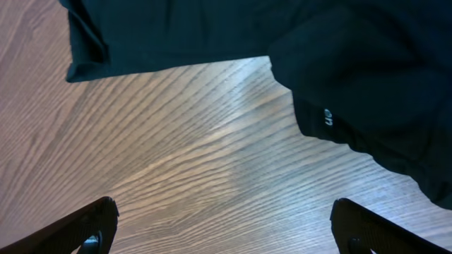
the black garment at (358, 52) fingertip range: 12 cm
